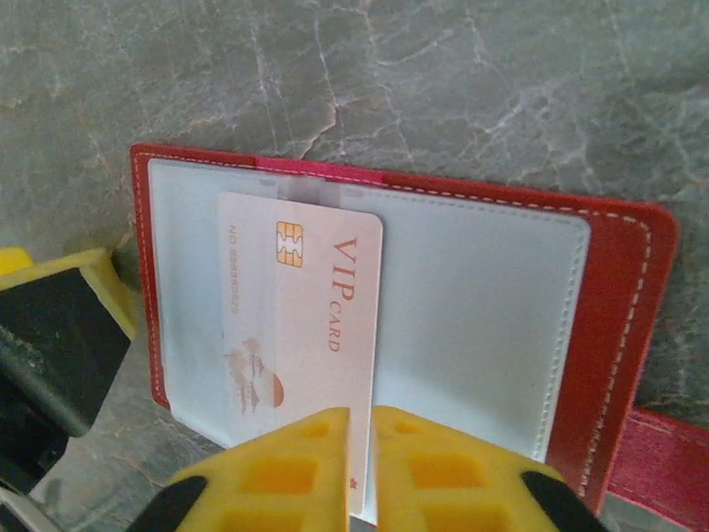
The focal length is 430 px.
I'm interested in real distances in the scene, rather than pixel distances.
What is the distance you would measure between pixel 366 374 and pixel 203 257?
69 millimetres

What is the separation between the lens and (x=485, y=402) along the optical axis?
0.101m

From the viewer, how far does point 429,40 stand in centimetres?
9.3

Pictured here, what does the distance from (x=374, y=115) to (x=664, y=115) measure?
58 mm

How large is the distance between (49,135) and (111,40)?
6.7 centimetres

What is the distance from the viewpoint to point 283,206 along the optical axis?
0.399ft

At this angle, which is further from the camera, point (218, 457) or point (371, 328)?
point (371, 328)

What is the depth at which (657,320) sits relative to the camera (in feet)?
0.268

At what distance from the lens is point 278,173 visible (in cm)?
12.2

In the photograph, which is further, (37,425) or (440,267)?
(37,425)

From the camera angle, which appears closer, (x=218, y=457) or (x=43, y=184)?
(x=218, y=457)

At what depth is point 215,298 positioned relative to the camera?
0.480 feet

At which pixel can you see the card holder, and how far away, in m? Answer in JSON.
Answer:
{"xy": [626, 299], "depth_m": 0.082}

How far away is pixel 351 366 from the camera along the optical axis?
0.119 metres

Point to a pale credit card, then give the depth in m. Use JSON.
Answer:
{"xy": [305, 299], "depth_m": 0.123}

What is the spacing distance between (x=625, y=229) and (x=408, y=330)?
52mm

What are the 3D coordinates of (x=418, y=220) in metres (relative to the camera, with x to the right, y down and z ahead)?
(0.014, -0.010, 0.101)

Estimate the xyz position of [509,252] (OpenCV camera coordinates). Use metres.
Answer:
(0.032, -0.002, 0.091)

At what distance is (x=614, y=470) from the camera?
0.299ft
